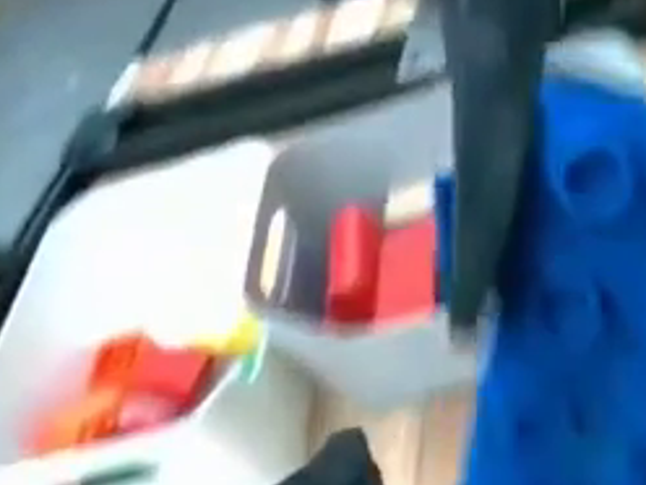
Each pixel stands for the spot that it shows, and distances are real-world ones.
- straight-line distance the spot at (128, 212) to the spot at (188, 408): 0.128 m
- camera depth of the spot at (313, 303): 0.440 m
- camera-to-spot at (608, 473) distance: 0.090 m
